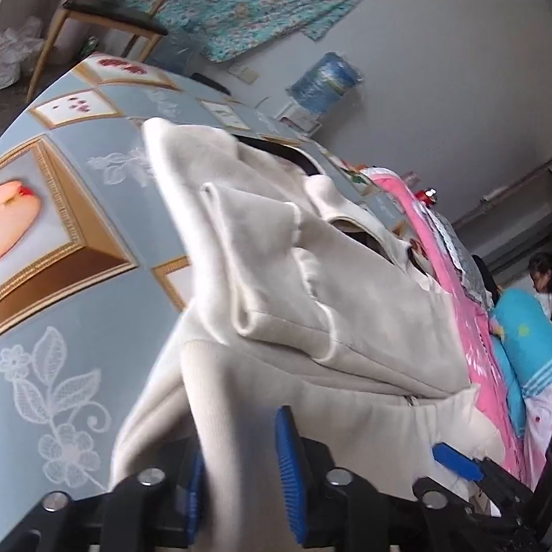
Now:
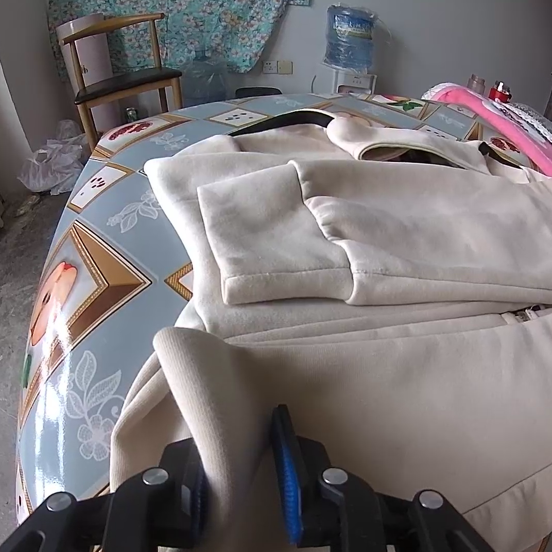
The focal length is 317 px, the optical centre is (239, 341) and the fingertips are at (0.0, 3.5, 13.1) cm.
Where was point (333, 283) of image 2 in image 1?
[320, 344]
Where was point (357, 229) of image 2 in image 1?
[328, 295]
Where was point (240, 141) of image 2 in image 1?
[240, 150]
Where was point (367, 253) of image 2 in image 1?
[343, 325]
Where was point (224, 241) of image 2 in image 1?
[245, 265]
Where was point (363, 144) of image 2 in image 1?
[335, 211]
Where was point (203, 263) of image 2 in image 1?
[216, 278]
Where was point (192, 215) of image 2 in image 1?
[198, 211]
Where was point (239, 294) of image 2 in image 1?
[261, 331]
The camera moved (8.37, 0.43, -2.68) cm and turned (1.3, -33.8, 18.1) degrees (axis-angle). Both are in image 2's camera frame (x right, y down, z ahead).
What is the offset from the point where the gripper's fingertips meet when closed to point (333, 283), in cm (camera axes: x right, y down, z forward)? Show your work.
Same point in image 1: (320, 344)
Lens distortion: small
Corrected for the turn = (320, 344) rotated by (-1.3, 33.8, -18.1) degrees = (584, 279)
Disparity in x = 584 − 333 = 251 px
Pixels from centre = 584 − 239 = 345 px
Depth = (focal length × move right − pixels from centre × move ahead) / disparity = (317 × 8.37 − 345 × (-2.68)) / 251 = (2653.29 − (-924.6)) / 251 = 3577.89 / 251 = 14.3 cm
Right of the camera ≈ 4.4 cm
Down from the camera ≈ -2.7 cm
Offset = (right, down, depth) − fingertips = (4.4, -2.7, 14.3) − (0.0, 3.5, 13.1) = (4.4, -6.2, 1.2) cm
If I closed now, would that point be between the fingertips? no
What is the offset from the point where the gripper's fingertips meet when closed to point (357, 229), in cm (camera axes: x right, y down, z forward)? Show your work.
Same point in image 1: (328, 295)
Lens distortion: large, but it mostly cancels out here
Corrected for the turn = (328, 295) rotated by (-1.3, 33.8, -18.1) degrees = (571, 208)
Disparity in x = 571 − 357 = 214 px
Pixels from centre = 571 − 239 = 332 px
Depth = (focal length × move right − pixels from centre × move ahead) / disparity = (317 × 8.37 − 332 × (-2.68)) / 214 = (2653.29 − (-889.76)) / 214 = 3543.05 / 214 = 16.6 cm
Right of the camera ≈ 6.8 cm
Down from the camera ≈ -6.4 cm
Offset = (right, down, depth) − fingertips = (6.8, -6.4, 16.6) − (0.0, 3.5, 13.1) = (6.8, -9.9, 3.5) cm
If I closed now, would that point be between the fingertips? no
